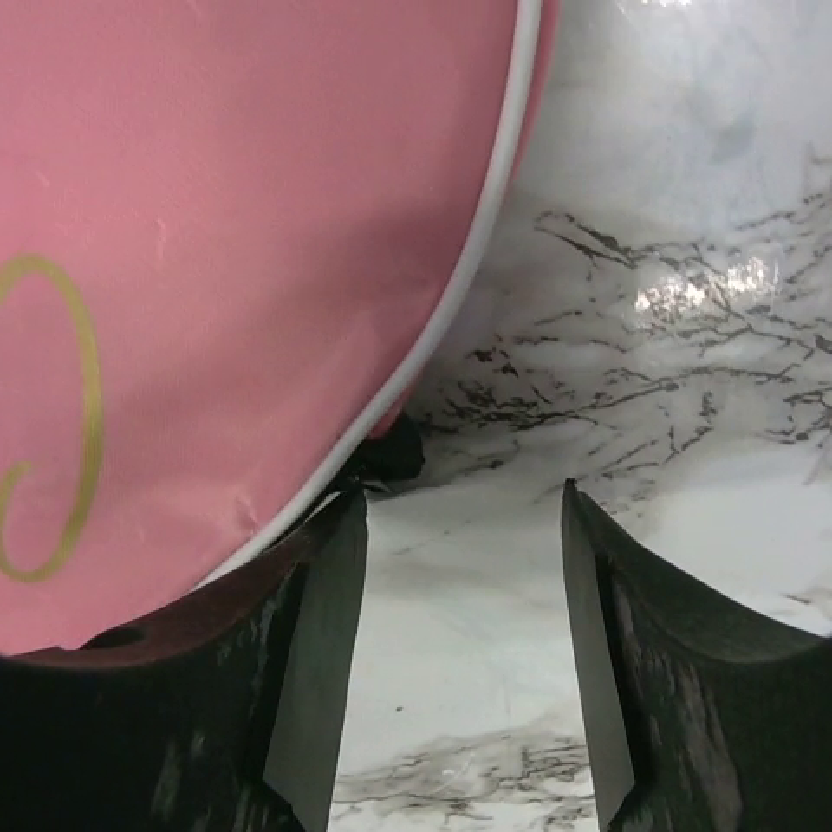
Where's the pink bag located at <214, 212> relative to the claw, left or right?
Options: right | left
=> left
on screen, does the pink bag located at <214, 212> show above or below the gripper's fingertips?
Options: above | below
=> above
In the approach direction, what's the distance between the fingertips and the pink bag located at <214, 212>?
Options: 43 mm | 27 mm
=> 27 mm
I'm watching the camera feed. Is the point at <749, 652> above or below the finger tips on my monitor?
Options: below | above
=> below
